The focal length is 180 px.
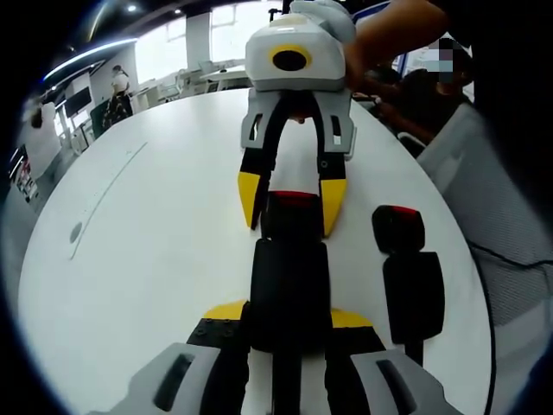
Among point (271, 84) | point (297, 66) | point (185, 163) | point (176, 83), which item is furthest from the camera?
point (176, 83)

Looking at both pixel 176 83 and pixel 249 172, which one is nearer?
pixel 249 172

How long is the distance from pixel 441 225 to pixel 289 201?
210 millimetres

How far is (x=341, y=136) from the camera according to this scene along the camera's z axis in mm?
134

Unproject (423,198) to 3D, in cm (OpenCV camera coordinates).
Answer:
(20.2, -3.5, 21.1)

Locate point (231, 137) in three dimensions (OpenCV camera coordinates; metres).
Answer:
(-0.095, -0.147, 0.282)

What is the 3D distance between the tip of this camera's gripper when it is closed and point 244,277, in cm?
4.6

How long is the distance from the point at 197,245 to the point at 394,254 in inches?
6.89

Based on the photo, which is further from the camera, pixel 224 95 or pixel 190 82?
pixel 190 82

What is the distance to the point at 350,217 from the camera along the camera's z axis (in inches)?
7.15

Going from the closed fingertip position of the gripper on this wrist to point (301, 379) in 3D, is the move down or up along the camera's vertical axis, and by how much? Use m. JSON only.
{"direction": "down", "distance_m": 0.049}

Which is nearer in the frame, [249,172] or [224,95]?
[249,172]

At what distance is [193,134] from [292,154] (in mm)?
213

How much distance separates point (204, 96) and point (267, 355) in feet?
2.542

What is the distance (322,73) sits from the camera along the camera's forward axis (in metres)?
0.102

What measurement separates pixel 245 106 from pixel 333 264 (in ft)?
1.448

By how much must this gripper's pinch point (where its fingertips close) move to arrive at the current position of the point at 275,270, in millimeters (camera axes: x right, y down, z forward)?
(-11, -26, 4)

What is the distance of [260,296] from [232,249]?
0.060 meters

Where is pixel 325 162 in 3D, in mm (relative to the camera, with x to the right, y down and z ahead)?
(32, -48, 139)

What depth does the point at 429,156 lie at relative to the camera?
26.2 centimetres

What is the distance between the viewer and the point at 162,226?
0.165 m

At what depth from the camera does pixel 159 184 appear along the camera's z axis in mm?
206

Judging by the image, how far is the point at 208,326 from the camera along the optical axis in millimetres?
73

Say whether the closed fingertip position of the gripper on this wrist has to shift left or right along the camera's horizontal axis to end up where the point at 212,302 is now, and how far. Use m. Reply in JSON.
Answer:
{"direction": "left", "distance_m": 0.060}

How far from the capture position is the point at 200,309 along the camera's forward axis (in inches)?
4.69

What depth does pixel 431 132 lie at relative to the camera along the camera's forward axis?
61.2 centimetres

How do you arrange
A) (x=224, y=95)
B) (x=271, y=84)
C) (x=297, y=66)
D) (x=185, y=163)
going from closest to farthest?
(x=297, y=66), (x=271, y=84), (x=185, y=163), (x=224, y=95)
